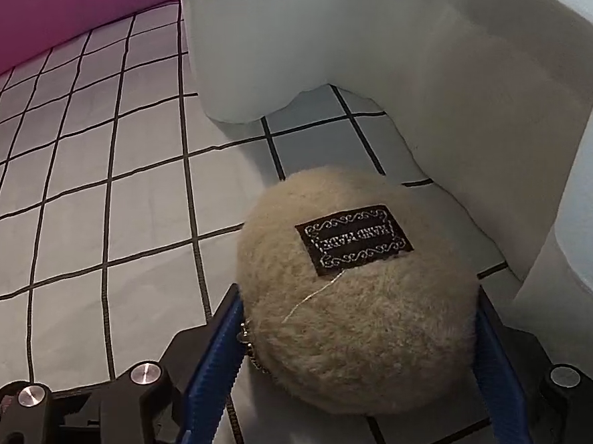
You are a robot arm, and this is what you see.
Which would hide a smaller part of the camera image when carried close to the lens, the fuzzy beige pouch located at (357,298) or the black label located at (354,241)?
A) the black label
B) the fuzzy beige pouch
A
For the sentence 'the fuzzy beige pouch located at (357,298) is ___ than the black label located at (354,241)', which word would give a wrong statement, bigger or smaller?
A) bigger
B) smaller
B
